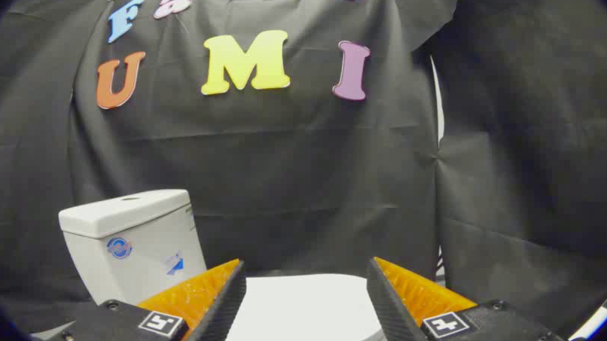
Which has the larger depth value, point (160, 97) or point (303, 258)? Reply in plain English. Answer: Looking at point (160, 97) and point (303, 258), the one further back is point (303, 258).
Give me the range from the camera to point (318, 22). Reply in plain English. Answer: Measured from the camera, point (318, 22) is 91.9cm away.
Please determine how far apart point (318, 22) and point (303, 258) are. Reply in plain English. Answer: The actual distance between point (318, 22) and point (303, 258) is close to 128.8cm.
I'd like the distance from the camera to point (361, 13). Reply in plain English. Answer: Judging by eye, point (361, 13) is 92.4cm from the camera.
How far back from the lens is point (225, 203)? Reply in plain English. Answer: The camera sees point (225, 203) at a depth of 104.8cm.
How far away does point (349, 59) sit from the point where this was shot? Reply in plain English. Answer: The estimated depth of point (349, 59) from the camera is 96.3cm.
